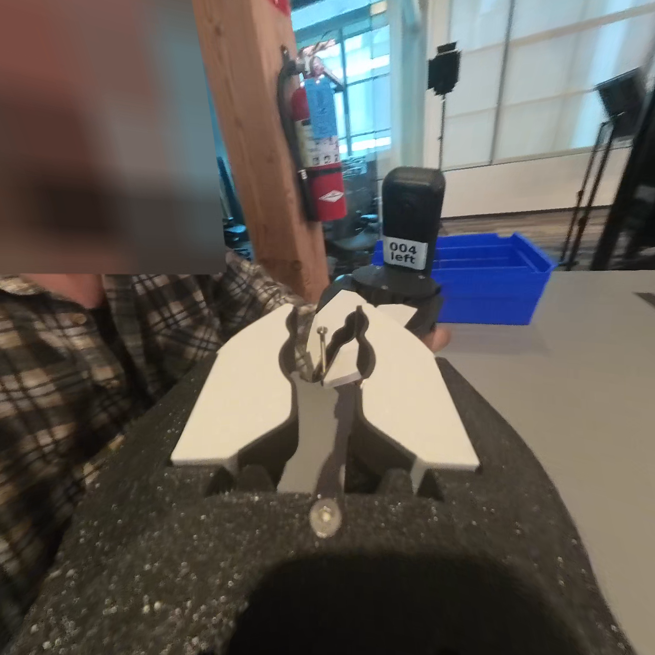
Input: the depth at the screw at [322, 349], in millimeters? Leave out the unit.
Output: 155
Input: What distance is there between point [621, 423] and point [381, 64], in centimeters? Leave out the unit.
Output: 495.4
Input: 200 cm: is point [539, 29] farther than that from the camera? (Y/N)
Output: Y.
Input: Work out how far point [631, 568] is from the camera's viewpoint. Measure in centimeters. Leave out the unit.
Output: 18.6
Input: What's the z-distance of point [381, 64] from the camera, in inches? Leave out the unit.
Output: 144.1
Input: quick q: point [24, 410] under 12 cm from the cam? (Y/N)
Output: N.
